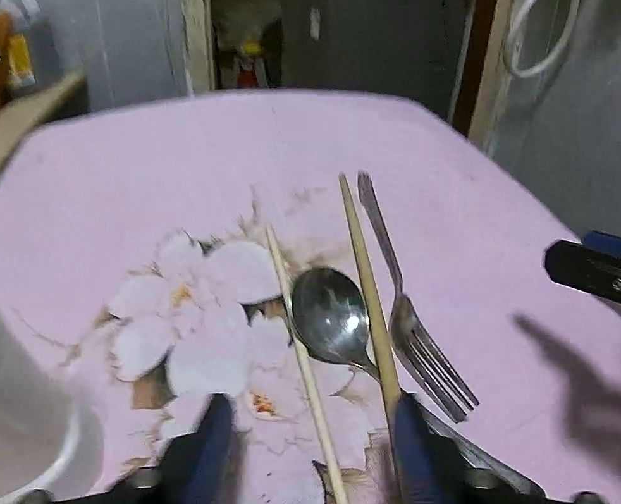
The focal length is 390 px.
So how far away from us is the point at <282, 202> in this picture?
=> 25.3 cm
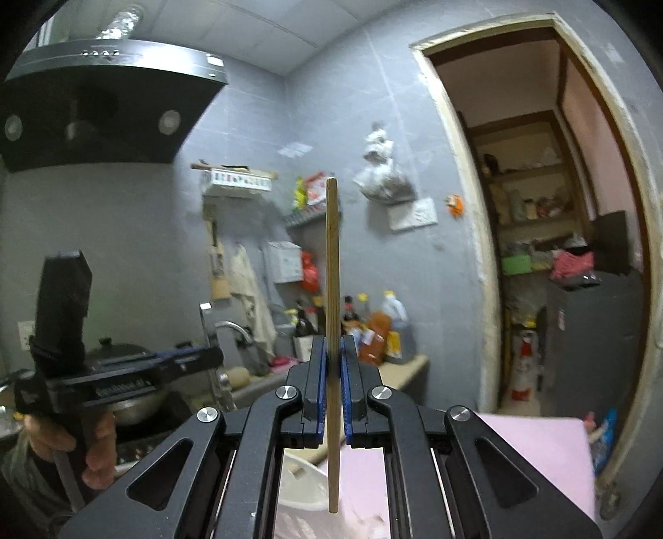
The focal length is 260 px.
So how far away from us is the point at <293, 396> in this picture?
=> 7.5 cm
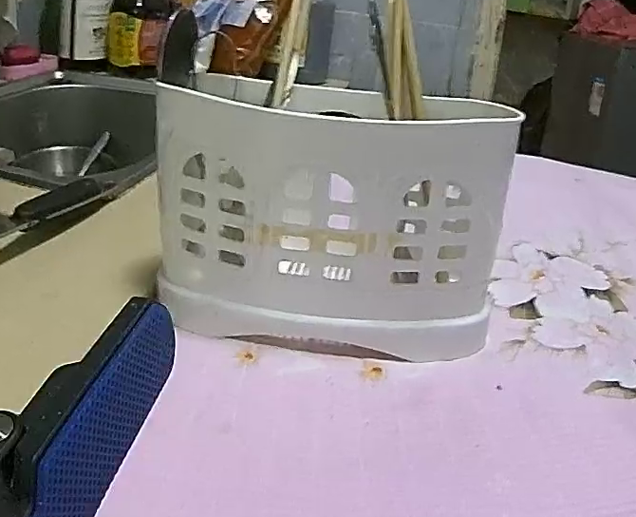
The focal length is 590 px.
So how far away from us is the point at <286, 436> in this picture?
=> 24.2 cm
